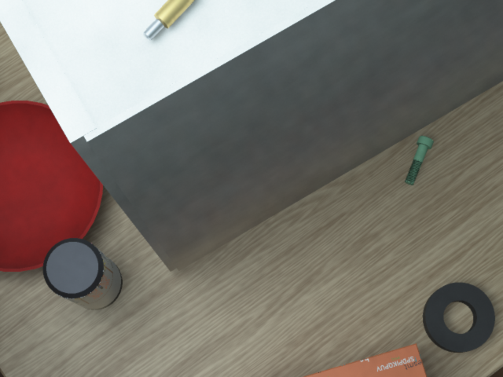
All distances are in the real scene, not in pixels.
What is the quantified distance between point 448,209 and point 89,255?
0.36 m

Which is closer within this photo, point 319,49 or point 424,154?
point 319,49

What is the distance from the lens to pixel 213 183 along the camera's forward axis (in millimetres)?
788

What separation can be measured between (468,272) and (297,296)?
0.17 meters

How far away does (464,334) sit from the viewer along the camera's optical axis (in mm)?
1046

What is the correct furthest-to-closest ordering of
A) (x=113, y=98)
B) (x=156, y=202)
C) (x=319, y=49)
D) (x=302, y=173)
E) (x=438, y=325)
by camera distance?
(x=438, y=325) > (x=302, y=173) > (x=156, y=202) > (x=319, y=49) > (x=113, y=98)

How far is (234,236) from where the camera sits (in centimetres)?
107.2

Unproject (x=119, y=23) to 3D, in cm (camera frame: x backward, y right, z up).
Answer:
(-54.4, -6.6, 8.2)

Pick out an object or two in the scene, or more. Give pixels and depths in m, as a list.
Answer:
- bolt (418, 158): 1.086 m

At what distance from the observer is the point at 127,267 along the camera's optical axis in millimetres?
1082

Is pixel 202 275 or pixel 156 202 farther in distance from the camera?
pixel 202 275

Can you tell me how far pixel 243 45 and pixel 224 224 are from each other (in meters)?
0.45

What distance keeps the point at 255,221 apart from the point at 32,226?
0.730 feet

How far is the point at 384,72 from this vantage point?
76.4 centimetres

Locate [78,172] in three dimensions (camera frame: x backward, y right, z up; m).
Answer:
(-1.090, -0.171, 0.016)

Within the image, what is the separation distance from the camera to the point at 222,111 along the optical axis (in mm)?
622

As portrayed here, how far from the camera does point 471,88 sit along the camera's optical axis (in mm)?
1042

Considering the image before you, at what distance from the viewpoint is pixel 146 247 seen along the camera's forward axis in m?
1.09
